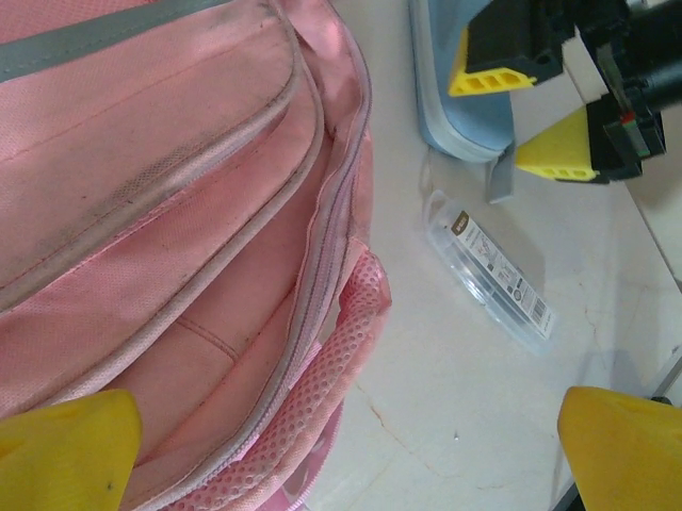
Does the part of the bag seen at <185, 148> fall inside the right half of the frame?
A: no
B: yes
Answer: A
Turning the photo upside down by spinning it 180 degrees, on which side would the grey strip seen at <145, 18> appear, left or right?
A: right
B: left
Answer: A
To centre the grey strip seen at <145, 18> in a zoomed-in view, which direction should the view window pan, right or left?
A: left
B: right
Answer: A
